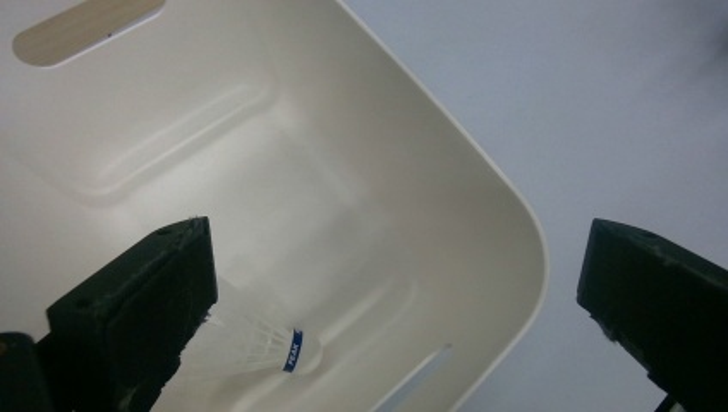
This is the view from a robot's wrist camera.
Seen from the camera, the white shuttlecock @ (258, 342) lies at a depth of 25.0 centimetres.
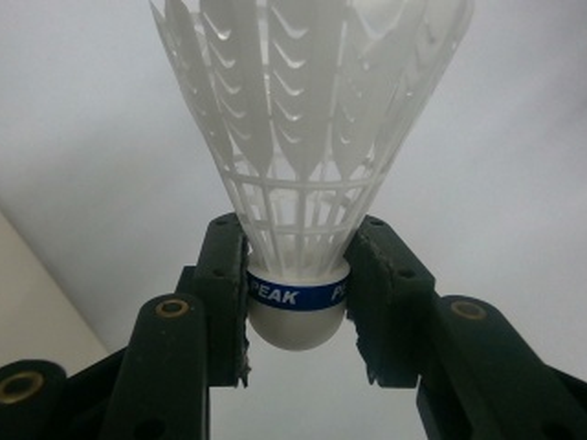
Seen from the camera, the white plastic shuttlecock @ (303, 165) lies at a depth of 6.3 centimetres.
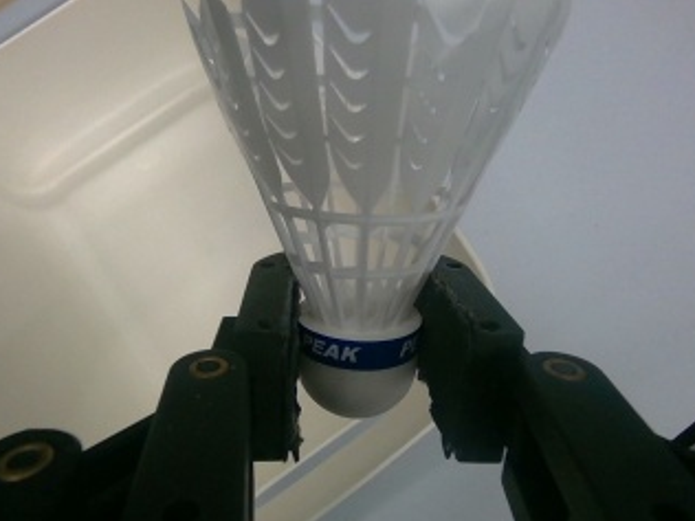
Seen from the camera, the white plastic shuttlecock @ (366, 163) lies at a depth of 6.0 centimetres.
